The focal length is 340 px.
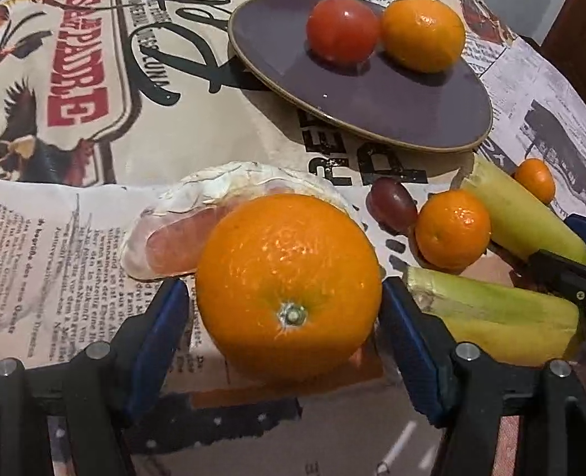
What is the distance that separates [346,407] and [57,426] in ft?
0.365

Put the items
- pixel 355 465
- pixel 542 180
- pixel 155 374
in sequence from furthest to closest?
pixel 542 180
pixel 355 465
pixel 155 374

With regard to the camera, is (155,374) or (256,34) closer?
(155,374)

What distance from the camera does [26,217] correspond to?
131mm

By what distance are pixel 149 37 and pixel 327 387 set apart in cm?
24.0

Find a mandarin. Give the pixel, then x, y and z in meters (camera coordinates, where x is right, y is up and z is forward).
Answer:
[423,33], at (0.092, 0.138, 0.193)

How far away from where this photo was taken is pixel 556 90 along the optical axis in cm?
27.3

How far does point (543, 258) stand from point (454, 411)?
0.132 m

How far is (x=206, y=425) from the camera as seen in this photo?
4.32 inches

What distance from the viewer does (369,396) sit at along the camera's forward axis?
0.125 m

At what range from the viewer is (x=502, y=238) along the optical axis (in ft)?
0.525

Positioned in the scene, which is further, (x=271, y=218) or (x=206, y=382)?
(x=206, y=382)

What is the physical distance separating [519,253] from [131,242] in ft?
0.642

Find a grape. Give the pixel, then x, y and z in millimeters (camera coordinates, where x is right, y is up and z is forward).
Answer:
(390,200), at (47, 17, 160)

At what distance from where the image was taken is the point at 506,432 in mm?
120

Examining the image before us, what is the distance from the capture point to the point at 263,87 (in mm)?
191

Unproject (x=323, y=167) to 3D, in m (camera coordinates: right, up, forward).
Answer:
(0.016, 0.037, 0.176)

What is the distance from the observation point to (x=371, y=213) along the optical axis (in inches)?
6.64

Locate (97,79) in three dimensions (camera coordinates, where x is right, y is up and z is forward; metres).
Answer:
(-0.123, 0.095, 0.171)

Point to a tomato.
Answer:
(342,29)
